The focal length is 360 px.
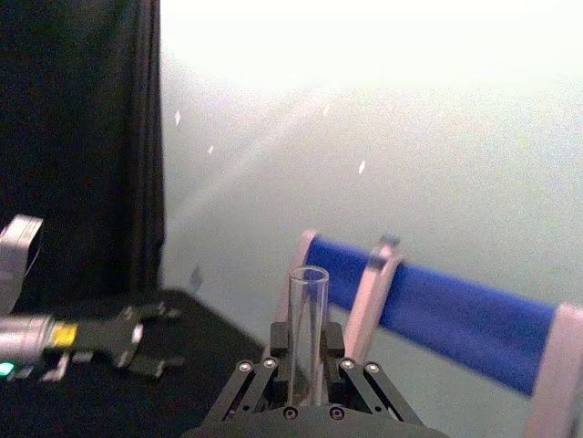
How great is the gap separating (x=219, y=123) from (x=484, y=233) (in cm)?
58.5

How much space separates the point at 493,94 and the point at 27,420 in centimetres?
68.5

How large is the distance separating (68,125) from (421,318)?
936mm

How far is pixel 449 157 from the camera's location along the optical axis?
1.378 feet

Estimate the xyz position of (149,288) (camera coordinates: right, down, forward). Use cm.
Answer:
(-40.8, 20.3, 104.4)

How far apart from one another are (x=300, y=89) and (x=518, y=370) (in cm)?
49.4

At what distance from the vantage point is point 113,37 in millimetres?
929

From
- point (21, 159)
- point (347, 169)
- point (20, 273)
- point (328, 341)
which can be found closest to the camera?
point (328, 341)

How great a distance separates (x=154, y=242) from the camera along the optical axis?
1.024m

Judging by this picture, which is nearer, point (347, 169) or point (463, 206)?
point (463, 206)

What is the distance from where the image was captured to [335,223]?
1.834 feet

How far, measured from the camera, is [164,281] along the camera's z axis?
1.058m

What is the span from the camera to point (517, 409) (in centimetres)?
38.0

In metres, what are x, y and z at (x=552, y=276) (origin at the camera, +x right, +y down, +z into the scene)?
(0.259, 0.057, 0.350)

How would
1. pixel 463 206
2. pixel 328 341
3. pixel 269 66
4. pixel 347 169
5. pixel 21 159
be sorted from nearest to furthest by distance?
pixel 328 341 < pixel 463 206 < pixel 347 169 < pixel 269 66 < pixel 21 159

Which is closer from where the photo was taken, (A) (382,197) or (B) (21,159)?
(A) (382,197)

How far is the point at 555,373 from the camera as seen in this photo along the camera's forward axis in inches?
9.70

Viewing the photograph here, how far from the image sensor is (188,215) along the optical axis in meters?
0.922

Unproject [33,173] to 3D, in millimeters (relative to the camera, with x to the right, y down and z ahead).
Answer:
(-617, -109, 855)

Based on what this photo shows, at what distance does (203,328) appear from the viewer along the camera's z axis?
751 mm

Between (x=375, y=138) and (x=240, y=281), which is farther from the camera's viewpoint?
(x=240, y=281)

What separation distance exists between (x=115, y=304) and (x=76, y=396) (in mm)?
341

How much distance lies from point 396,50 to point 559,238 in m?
0.293
